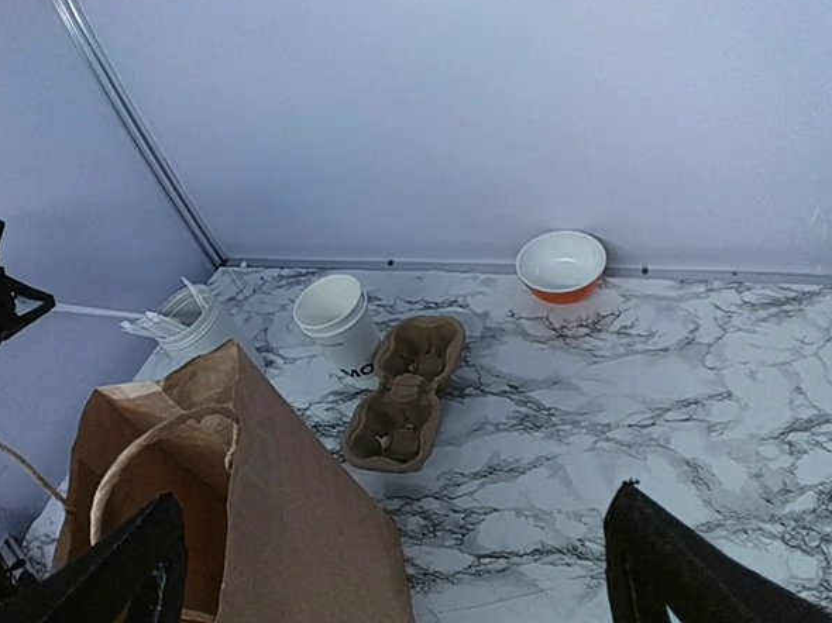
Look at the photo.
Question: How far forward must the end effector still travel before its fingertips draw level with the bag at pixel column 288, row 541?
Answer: Roughly 0.076 meters.

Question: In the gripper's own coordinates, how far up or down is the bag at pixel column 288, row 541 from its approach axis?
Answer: 0.124 meters down.

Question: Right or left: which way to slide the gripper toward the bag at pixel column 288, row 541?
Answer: Left.

